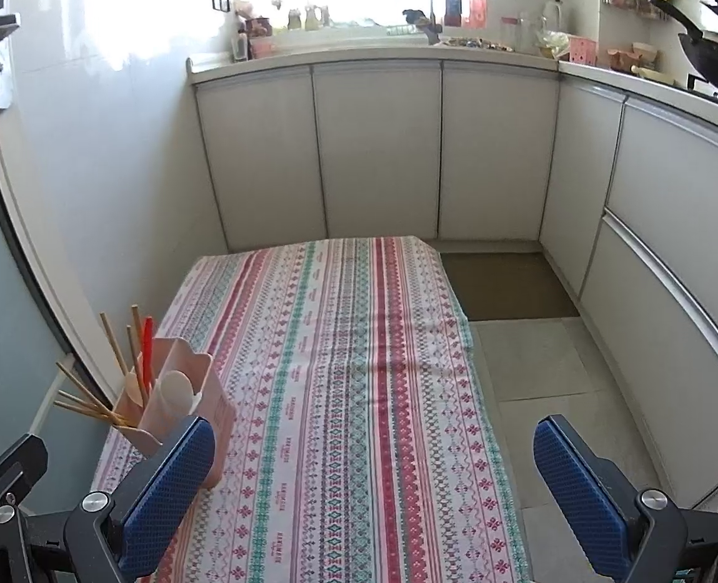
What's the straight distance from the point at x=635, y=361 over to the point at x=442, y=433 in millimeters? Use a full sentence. The estimated distance from the point at x=442, y=433 to the point at x=635, y=361 is 612 mm.
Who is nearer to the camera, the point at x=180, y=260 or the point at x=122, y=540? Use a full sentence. Between the point at x=180, y=260 and the point at x=122, y=540, the lens is nearest to the point at x=122, y=540.
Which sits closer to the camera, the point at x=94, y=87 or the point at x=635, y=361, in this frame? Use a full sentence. Between the point at x=635, y=361 and the point at x=94, y=87, the nearer to the camera turns out to be the point at x=94, y=87.
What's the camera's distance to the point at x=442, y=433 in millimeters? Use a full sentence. Measured from the camera, the point at x=442, y=433 is 493 mm away.
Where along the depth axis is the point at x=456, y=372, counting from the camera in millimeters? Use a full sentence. The estimated depth of the point at x=456, y=372 from the camera is 576 mm.
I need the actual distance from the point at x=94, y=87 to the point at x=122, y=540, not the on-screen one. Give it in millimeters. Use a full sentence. The estimated distance from the point at x=122, y=540 to the point at x=94, y=87 is 904 mm.
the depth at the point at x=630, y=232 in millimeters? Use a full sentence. In this image, the depth of the point at x=630, y=232 is roughly 753 mm.
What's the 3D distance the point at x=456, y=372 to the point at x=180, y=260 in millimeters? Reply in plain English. Straight-line distance, the point at x=456, y=372 to the point at x=180, y=260: 871 mm.
